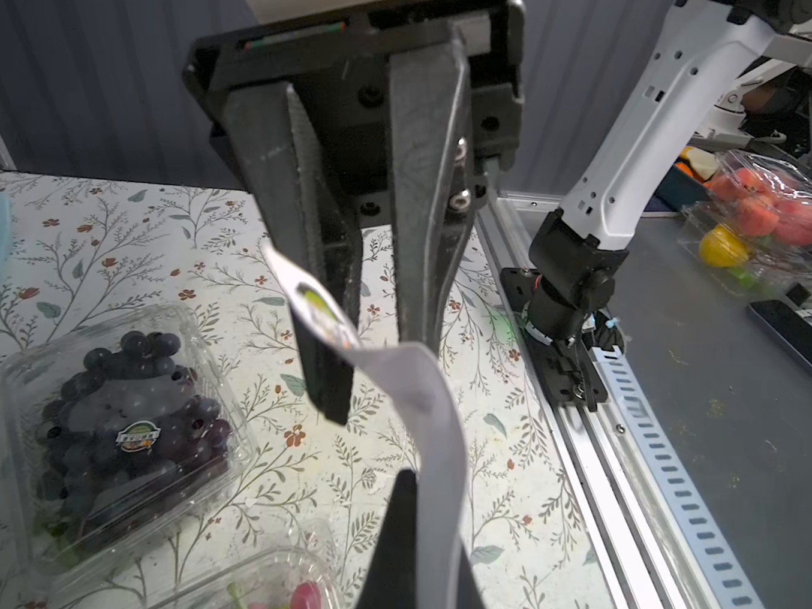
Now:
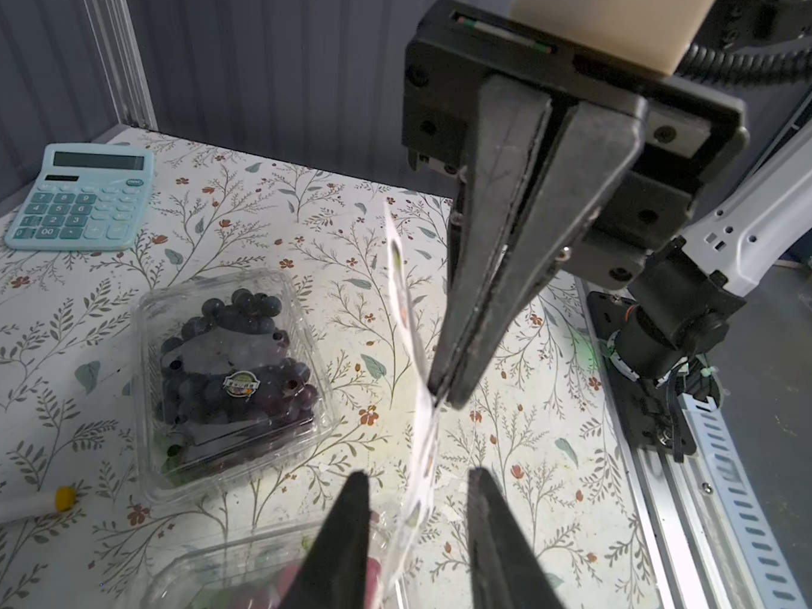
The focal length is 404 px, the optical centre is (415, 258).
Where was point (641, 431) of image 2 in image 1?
[559, 390]
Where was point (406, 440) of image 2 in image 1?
[337, 452]
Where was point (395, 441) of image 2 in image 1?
[325, 456]
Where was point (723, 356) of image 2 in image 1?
[621, 306]
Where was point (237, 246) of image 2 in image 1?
[127, 285]
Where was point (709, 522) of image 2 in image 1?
[625, 459]
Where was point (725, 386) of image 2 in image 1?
[627, 333]
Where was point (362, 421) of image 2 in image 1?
[288, 443]
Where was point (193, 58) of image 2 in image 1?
[45, 83]
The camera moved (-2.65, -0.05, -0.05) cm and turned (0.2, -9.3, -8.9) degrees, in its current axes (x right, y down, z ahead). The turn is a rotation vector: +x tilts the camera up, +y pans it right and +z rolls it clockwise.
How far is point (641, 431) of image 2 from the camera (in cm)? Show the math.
Match in image 1: (559, 390)
Lens distortion: small, but non-square pixels can throw off triangulation
Depth ~ 40.9 cm
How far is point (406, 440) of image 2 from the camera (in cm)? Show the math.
Match in image 1: (337, 452)
Lens distortion: small, but non-square pixels can throw off triangulation
Depth ~ 36.7 cm
